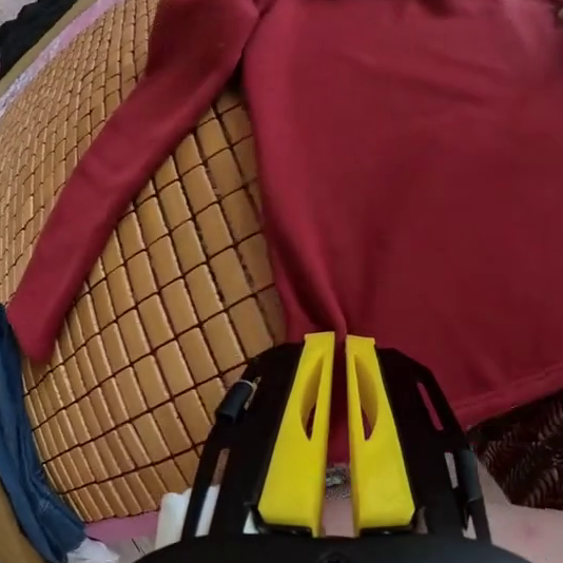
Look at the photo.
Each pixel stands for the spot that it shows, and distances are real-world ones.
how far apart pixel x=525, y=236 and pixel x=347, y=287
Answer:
13.0 cm.
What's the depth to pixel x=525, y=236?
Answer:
15.7 cm.
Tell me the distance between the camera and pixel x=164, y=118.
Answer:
23.1 cm.
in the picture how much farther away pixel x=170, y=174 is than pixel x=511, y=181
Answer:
6.6 cm.
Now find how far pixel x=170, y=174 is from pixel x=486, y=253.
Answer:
23.9 cm.
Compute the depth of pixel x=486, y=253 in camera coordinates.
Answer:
16.2 cm.
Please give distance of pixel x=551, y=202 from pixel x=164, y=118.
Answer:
30.9 cm.
